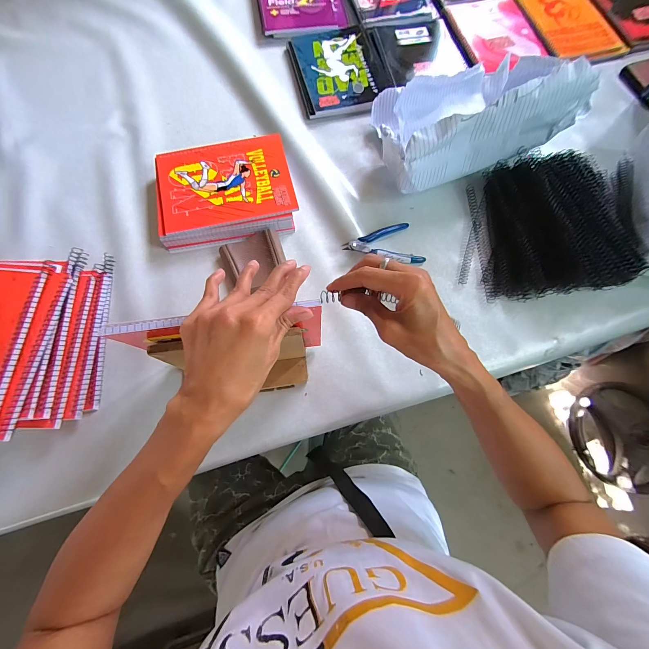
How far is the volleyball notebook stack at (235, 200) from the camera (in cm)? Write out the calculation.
Edge pixels: (156, 206), (292, 182)
Physical size parallel to the image plane ≈ 21.9 cm
Size in the image = √((292 - 156)² + (206 - 182)²) = 138 px
Focal length ≈ 290 px
Depth = focal length · physical size / size in the image = 290 · 21.9 / 138 = 46.0 cm
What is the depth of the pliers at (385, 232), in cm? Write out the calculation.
Edge pixels: (345, 244), (425, 262)
Physical size parallel to the image plane ≈ 12.6 cm
Size in the image = √((425 - 345)² + (262 - 244)²) = 82 px
Depth = focal length · physical size / size in the image = 290 · 12.6 / 82 = 44.6 cm
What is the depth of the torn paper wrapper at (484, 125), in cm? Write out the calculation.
Edge pixels: (382, 147), (598, 72)
Physical size parallel to the image plane ≈ 35.2 cm
Size in the image = √((598 - 382)² + (147 - 72)²) = 229 px
Depth = focal length · physical size / size in the image = 290 · 35.2 / 229 = 44.6 cm
